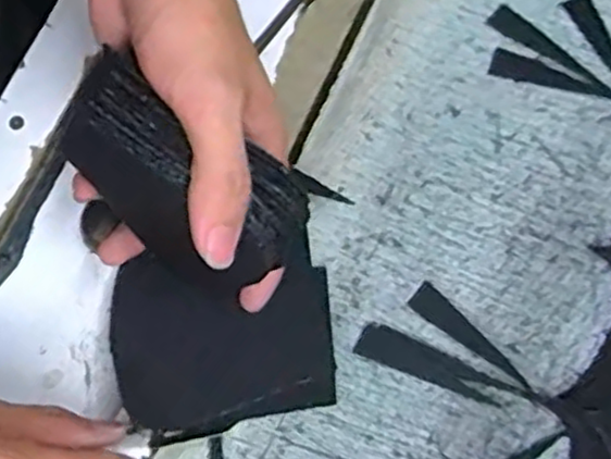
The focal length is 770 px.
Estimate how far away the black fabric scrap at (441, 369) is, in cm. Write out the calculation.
Endpoints: (362, 330), (529, 397)
Physical size ≈ 8.6 cm
Size in the image = √((529 - 362)² + (397 - 330)²) = 180 px
Distance from the camera = focal length · physical size / size in the image = 770 · 8.6 / 180 = 36.8 cm
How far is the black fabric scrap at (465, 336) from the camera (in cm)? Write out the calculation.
Endpoints: (419, 287), (530, 390)
Physical size ≈ 7.3 cm
Size in the image = √((530 - 419)² + (390 - 287)²) = 151 px
Distance from the camera = focal length · physical size / size in the image = 770 · 7.3 / 151 = 37.2 cm
